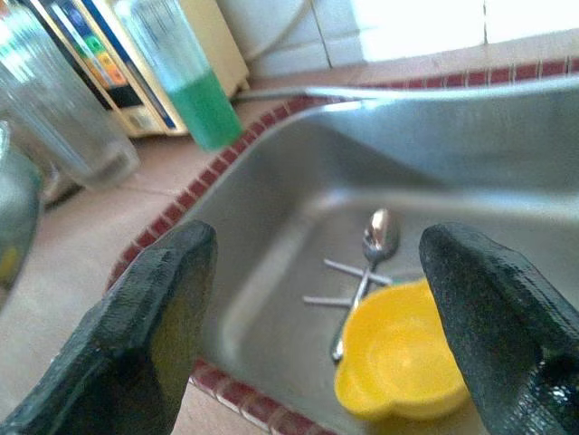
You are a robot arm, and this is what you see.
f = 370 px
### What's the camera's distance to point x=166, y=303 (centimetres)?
6.4 centimetres

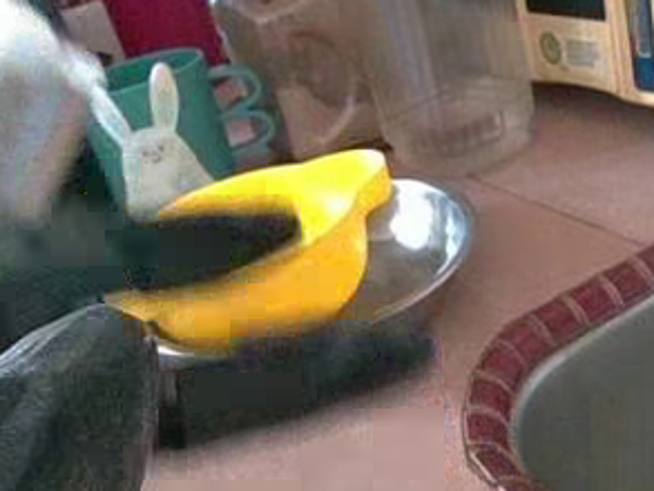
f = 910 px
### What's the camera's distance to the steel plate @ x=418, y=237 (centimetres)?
40.9 centimetres

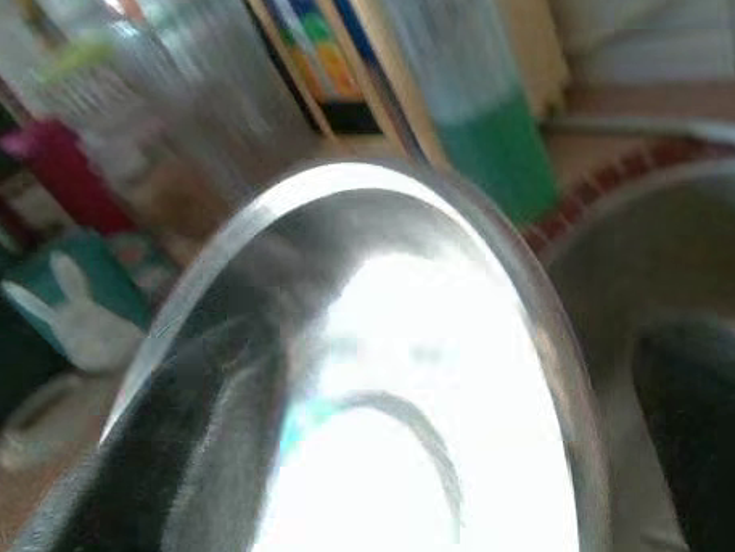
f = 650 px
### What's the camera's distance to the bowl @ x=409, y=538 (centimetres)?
14.0 centimetres

